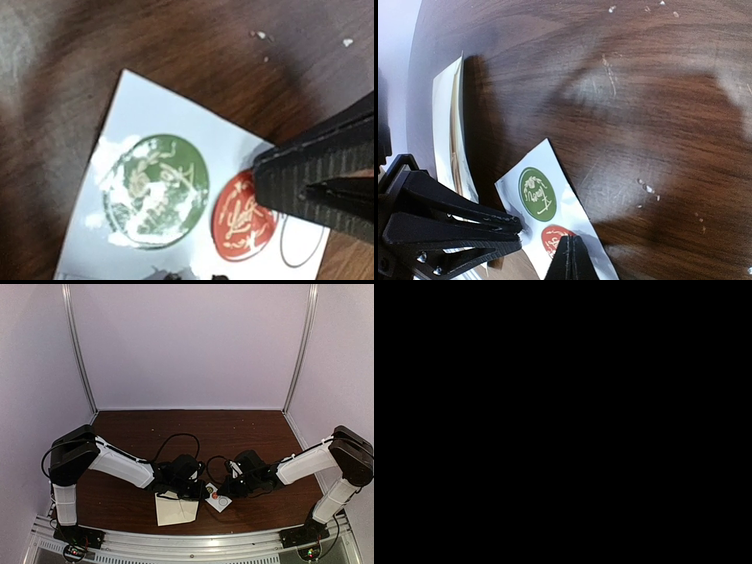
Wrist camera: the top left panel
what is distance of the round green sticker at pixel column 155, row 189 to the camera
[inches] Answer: The camera is 3.7 in from the round green sticker at pixel column 155, row 189.
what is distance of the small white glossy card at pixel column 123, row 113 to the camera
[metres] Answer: The camera is 0.088 m from the small white glossy card at pixel column 123, row 113.
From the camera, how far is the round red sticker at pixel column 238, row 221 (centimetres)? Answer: 11.3 cm or so.
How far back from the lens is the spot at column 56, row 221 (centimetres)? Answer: Around 7.9 cm.
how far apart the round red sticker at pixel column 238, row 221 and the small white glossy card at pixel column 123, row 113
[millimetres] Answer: 53 mm or so.
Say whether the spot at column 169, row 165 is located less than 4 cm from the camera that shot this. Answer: No.
